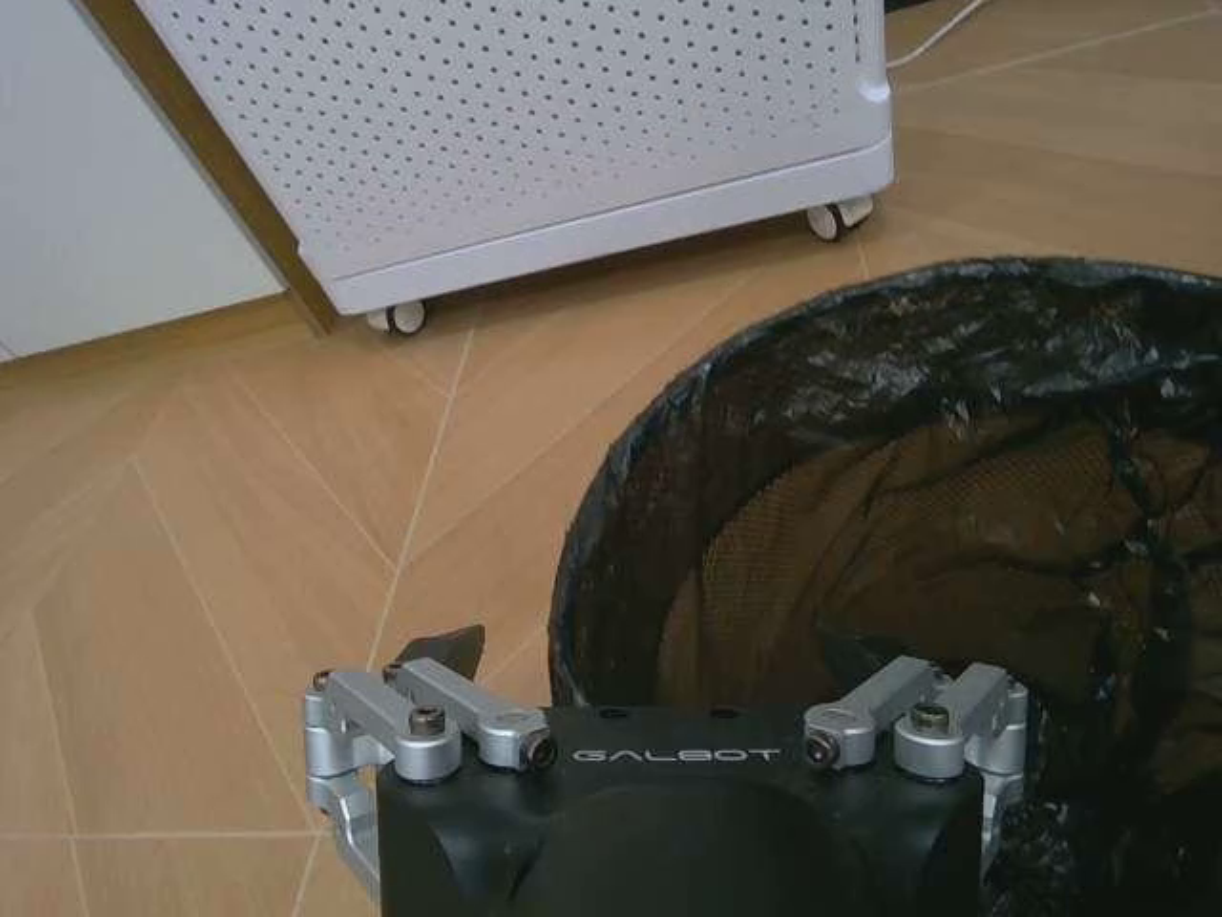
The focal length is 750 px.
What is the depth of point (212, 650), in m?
0.596
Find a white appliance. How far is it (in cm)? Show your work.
Position in the image: (440, 144)
Edges: (245, 156), (890, 156)
Size in pixels = 890 − 245 = 645 px
Physical size ≈ 55.3 cm
Depth = focal length × physical size ÷ size in pixels = 750 × 55.3 ÷ 645 = 64.3 cm
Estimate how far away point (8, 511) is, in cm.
81.1
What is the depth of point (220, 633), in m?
0.606
